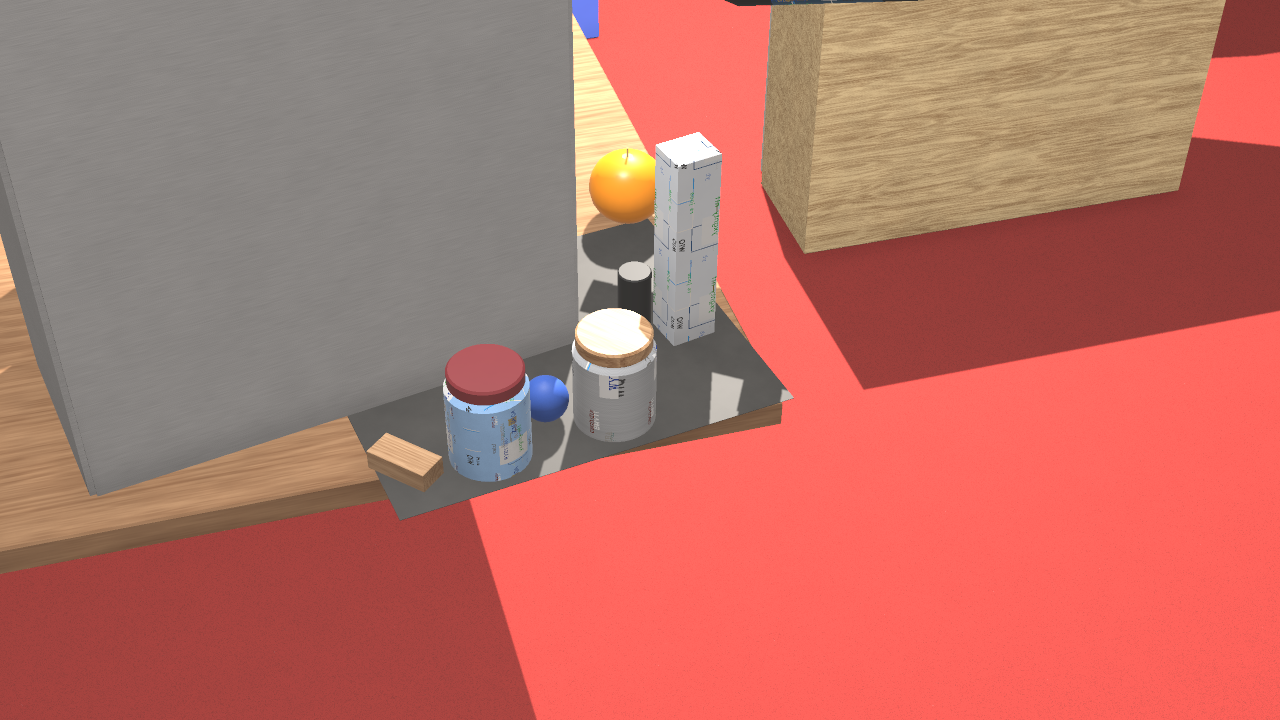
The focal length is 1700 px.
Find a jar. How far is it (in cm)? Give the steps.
Pixel: (614, 375)
Endpoints: (614, 308), (614, 442)
Size in the image = 442 - 308 = 134 px
True size ≈ 12.0 cm
Depth = focal length * true size / size in the image = 1700 * 12.0 / 134 = 152.2 cm
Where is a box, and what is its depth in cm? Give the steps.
Pixel: (686, 237)
Endpoints: (654, 238), (717, 239)
Size in the image = sqrt((717 - 654)^2 + (239 - 238)^2) = 63 px
True size ≈ 5.9 cm
Depth = focal length * true size / size in the image = 1700 * 5.9 / 63 = 159.2 cm
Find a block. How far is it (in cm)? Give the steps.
Pixel: (405, 462)
Endpoints: (371, 447), (438, 476)
Size in the image = sqrt((438 - 371)^2 + (476 - 447)^2) = 73 px
True size ≈ 6.6 cm
Depth = focal length * true size / size in the image = 1700 * 6.6 / 73 = 153.7 cm
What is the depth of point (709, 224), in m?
1.567
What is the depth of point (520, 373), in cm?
144.3
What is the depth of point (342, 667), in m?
2.116
